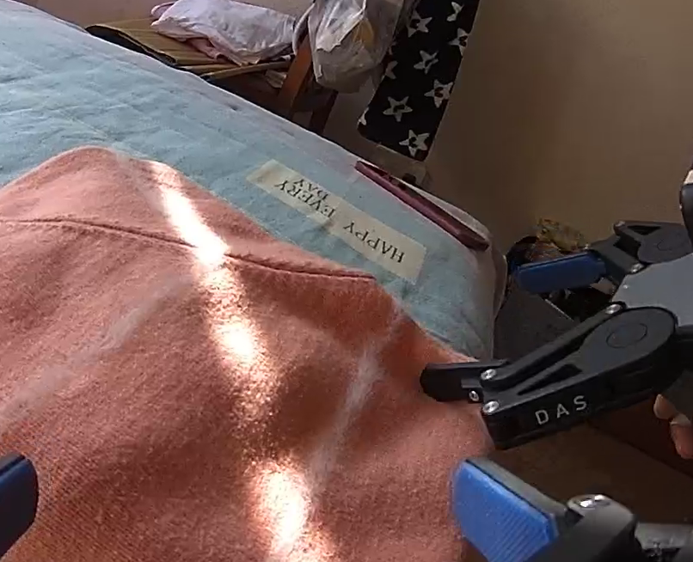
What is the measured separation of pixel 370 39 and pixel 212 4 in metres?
0.459

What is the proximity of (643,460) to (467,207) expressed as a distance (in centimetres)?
81.8

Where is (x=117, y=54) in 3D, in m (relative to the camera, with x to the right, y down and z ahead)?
(-0.253, -0.262, 0.668)

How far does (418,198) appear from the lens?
69.2 centimetres

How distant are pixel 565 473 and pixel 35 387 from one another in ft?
4.568

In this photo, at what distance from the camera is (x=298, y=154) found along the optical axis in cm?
62.2

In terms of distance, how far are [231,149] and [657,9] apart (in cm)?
131.9

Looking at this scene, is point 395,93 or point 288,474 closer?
point 288,474

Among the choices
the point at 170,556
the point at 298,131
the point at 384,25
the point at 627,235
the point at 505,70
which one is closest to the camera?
the point at 170,556

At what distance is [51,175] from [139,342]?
0.469 ft

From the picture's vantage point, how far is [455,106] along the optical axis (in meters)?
1.574

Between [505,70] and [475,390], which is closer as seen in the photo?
[475,390]

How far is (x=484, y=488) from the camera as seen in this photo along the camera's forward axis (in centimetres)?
12.6

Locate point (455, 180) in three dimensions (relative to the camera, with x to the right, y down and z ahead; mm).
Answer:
(285, -260, 1642)

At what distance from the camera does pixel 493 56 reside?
1.504m

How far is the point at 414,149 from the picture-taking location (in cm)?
126.8

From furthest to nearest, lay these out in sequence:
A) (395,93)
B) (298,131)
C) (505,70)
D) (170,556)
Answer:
(505,70), (395,93), (298,131), (170,556)

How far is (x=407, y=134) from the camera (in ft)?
4.129

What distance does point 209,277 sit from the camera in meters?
0.262

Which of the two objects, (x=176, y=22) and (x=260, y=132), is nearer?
(x=260, y=132)

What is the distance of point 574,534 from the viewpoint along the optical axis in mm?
89

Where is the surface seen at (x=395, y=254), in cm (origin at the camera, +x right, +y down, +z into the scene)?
(3.9, -2.1, 51.5)

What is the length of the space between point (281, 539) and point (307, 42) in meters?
1.177
